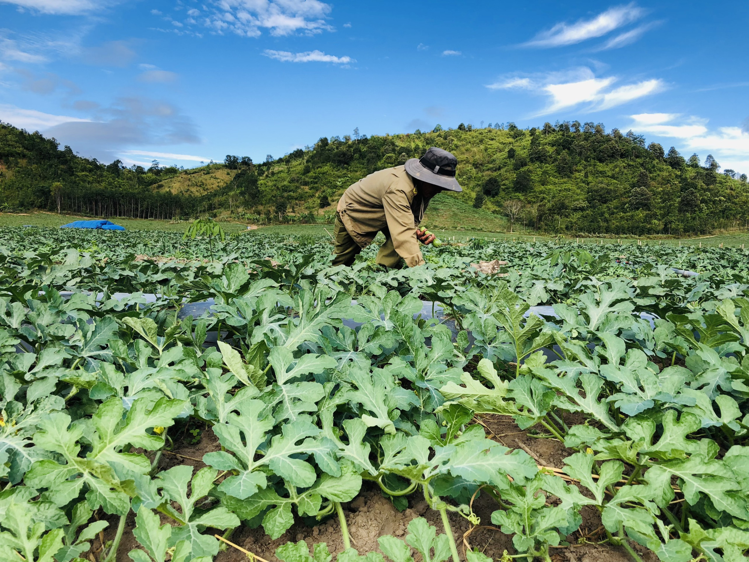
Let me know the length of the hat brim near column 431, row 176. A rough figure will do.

Roughly 37 cm at its longest.

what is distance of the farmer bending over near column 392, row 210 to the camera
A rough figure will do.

The camera is 276 cm from the farmer bending over near column 392, row 210.

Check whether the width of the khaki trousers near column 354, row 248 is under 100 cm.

Yes

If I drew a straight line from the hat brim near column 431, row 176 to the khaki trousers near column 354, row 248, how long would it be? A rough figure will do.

roughly 91 cm

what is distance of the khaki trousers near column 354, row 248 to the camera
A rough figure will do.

About 341 cm from the camera.

